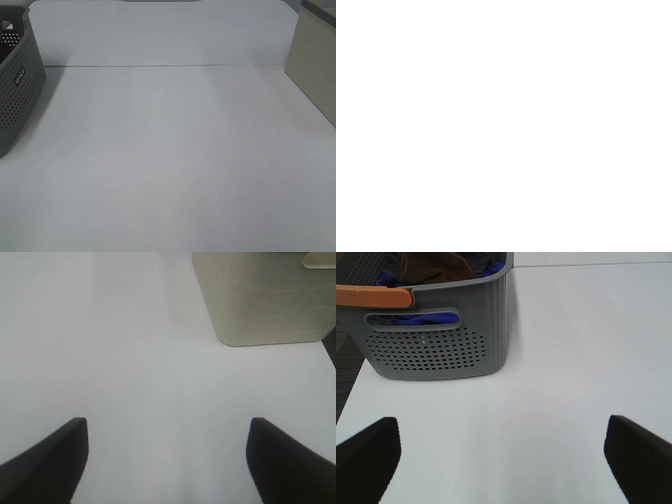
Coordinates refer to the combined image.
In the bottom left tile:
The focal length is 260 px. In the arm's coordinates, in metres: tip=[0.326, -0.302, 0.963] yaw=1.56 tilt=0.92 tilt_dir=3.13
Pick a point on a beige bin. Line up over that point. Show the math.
Beige bin: pixel (262, 296)
Spot straight below the gripper: (163, 496)
Offset right in the picture ≈ 0.133 m
Offset up in the picture ≈ 0.237 m
Picture right, in the arm's axes = (cos(yaw), sin(yaw)) = (cos(1.56), sin(1.56)) = (0.011, 1.000)
Picture up, in the arm's axes = (-sin(yaw), cos(yaw)) = (-1.000, 0.011)
Move = offset right * picture right + offset up * picture up = 0.133 * (0.011, 1.000) + 0.237 * (-1.000, 0.011) = (-0.236, 0.136) m
Goal = tip + move = (0.326, -0.302) + (-0.236, 0.136) = (0.090, -0.166) m
Distance to move = sqrt((-0.236)^2 + 0.136^2) = 0.272 m
Lined up before moving (within 0.02 m)? 0.272 >= 0.02, so no
